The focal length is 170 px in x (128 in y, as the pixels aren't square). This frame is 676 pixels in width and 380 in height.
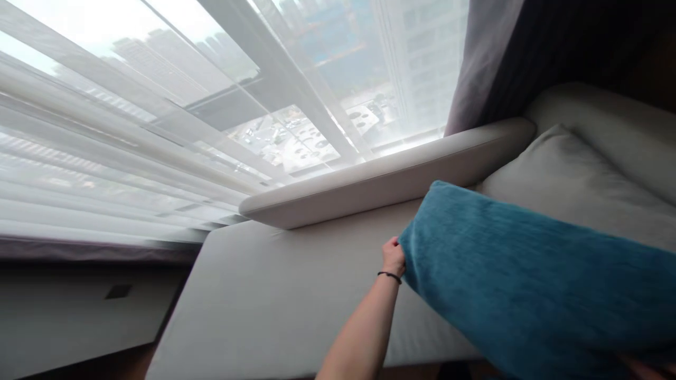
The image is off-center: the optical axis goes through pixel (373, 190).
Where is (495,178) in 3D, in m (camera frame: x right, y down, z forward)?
(0.414, -0.054, 0.576)

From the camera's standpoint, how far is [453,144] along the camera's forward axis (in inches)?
23.33

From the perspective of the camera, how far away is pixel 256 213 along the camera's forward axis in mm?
760

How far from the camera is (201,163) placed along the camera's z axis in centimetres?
64.0

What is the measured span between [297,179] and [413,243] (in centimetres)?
74.3

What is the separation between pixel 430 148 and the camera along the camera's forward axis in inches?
23.20

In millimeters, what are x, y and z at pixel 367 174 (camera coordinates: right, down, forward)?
(-22, -78, 629)

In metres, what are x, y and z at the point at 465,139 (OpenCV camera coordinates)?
(0.322, -0.234, 0.592)

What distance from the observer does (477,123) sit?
1.903 feet

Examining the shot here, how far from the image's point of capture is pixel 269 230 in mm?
932

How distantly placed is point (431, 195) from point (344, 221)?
571 mm

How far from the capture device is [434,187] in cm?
43.8

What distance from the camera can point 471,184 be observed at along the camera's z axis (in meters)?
0.77

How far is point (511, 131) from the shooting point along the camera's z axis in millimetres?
600

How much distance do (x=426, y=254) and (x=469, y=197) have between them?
0.620 ft

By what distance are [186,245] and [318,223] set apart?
1.32 m

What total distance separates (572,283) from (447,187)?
272mm
